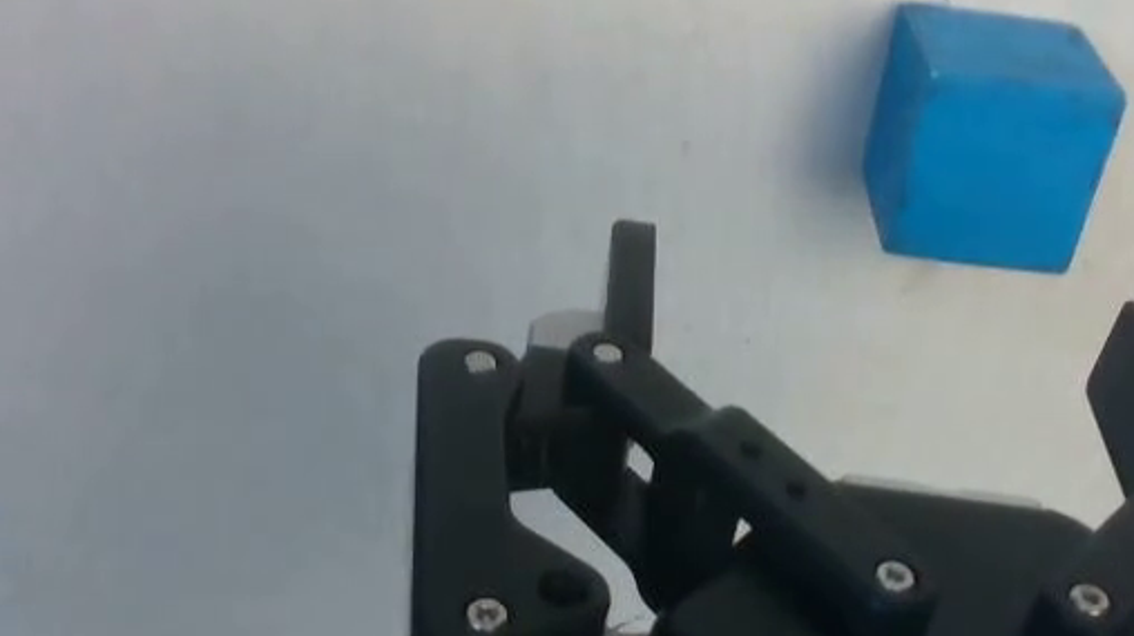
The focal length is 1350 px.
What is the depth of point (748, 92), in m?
0.375
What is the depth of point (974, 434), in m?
0.452
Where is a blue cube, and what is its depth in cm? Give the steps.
Position in the image: (990, 135)
Opposite edges: (972, 265), (1013, 16)
Span in the image = sqrt((1013 - 972)**2 + (265 - 16)**2) = 252 px
Physical span ~ 6.7 cm
Distance from the camera = focal length * physical span / span in the image = 1350 * 6.7 / 252 = 35.9 cm
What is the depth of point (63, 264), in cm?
40.0
